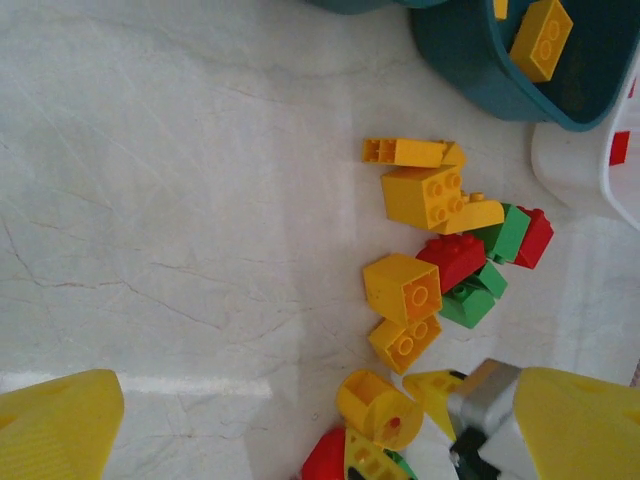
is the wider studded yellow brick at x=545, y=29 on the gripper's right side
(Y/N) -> Y
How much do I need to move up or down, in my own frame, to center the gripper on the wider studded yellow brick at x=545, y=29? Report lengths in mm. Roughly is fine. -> up by 87 mm
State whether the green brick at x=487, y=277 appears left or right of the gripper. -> right
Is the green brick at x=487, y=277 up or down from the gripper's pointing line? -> down
